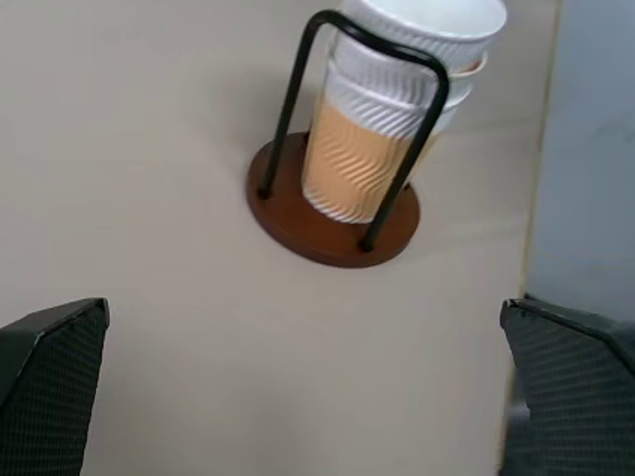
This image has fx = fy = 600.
**Question:** How far off is the holder at column 299, row 227 from the cup at column 364, row 129? Roughly is fine. Answer in a sentence.
**Answer:** As the crow flies, the cup at column 364, row 129 to the holder at column 299, row 227 is 7 centimeters.

**Question:** So how far away from us is the holder at column 299, row 227 in this picture? Roughly is fine. Answer in a sentence.
**Answer:** The camera is separated from the holder at column 299, row 227 by 33 centimeters.

**Question:** Measure the width of the cup at column 364, row 129 from the image. Roughly is fine. Answer in a sentence.
**Answer:** The breadth of the cup at column 364, row 129 is about 5 centimeters.

